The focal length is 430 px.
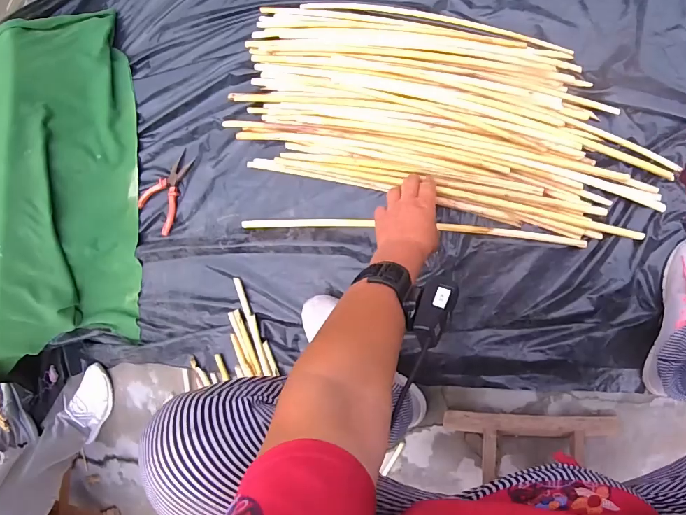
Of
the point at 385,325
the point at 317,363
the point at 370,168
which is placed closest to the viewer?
the point at 317,363

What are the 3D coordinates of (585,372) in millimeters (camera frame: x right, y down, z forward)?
(369, 176, 571)

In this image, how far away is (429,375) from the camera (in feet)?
2.120

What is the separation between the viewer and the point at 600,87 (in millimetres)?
535

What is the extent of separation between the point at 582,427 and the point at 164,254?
2.654 feet

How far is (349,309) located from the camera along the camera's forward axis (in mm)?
357

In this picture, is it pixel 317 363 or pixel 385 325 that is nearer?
pixel 317 363

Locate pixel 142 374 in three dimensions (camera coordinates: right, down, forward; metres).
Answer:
(-0.463, 0.236, 0.866)

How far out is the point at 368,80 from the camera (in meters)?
0.600

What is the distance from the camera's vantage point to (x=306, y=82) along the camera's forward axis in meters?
0.636

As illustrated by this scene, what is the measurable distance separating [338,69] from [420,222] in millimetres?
289

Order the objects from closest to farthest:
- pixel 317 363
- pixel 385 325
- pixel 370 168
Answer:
pixel 317 363, pixel 385 325, pixel 370 168

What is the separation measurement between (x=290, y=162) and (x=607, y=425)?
66.8cm

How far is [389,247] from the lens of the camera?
19.02 inches

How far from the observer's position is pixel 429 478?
2.196ft

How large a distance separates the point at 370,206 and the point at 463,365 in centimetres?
28.3

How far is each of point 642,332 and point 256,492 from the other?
60.1 cm

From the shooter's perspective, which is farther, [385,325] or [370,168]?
[370,168]

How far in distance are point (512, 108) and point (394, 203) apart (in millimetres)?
219

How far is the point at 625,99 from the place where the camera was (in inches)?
20.75

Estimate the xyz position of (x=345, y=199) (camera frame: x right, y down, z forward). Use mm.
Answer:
(2, -90, 668)

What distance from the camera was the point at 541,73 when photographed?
532 mm
